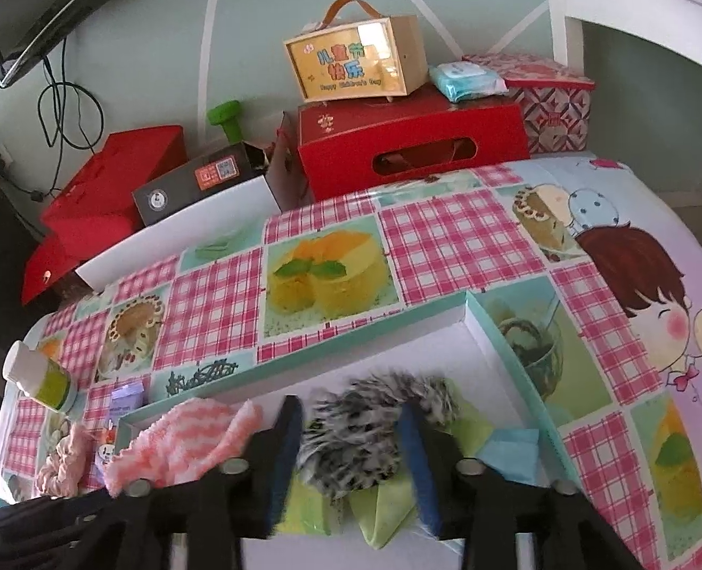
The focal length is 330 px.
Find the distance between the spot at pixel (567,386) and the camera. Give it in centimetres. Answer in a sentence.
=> The camera sees the spot at pixel (567,386) at a depth of 16.6 cm.
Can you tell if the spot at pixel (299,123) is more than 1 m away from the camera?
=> No
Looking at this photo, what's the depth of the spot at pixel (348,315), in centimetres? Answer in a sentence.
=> From the viewpoint of this photo, the spot at pixel (348,315) is 24.7 cm away.
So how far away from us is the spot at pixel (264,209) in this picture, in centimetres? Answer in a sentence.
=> The range from the camera to the spot at pixel (264,209) is 40.7 cm.
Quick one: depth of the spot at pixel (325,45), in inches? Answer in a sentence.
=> The spot at pixel (325,45) appears at a camera distance of 16.1 in.
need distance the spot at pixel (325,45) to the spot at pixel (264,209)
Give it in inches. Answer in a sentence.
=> Taking depth into account, the spot at pixel (325,45) and the spot at pixel (264,209) are 11.3 in apart.
